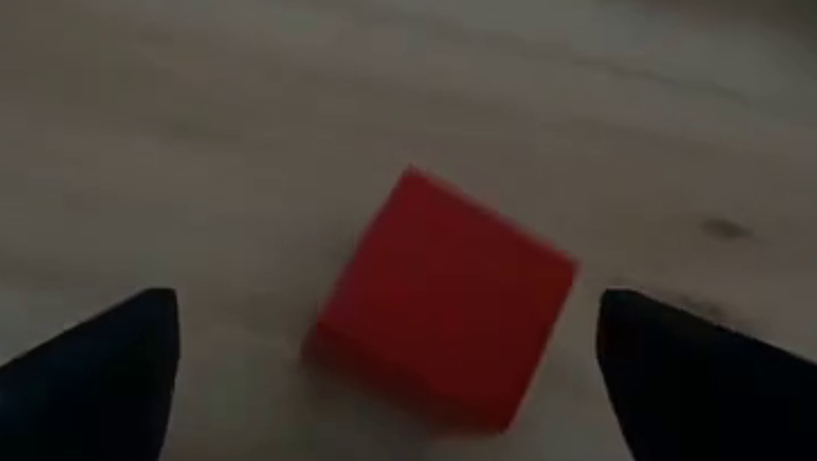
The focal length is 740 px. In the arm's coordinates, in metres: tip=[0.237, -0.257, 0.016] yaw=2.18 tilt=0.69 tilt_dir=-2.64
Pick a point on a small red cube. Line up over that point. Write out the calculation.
Small red cube: pixel (443, 305)
Going straight down, the gripper lands at: (395, 314)
Gap right in the image ≈ 0.008 m
Gap up in the image ≈ 0.002 m
Image right, in the arm's axes = (cos(yaw), sin(yaw)) = (cos(2.18), sin(2.18)) = (-0.572, 0.820)
Image up, in the arm's axes = (-sin(yaw), cos(yaw)) = (-0.820, -0.572)
Move = gap right × image right + gap up × image up = 0.008 × (-0.572, 0.820) + 0.002 × (-0.820, -0.572) = (-0.006, 0.005) m
New position = tip + move = (0.237, -0.257) + (-0.006, 0.005) = (0.231, -0.252) m
Distance to move = √((-0.006)² + 0.005²) = 0.008 m
Already lined up (within 0.02 m)? 0.008 < 0.02, so yes
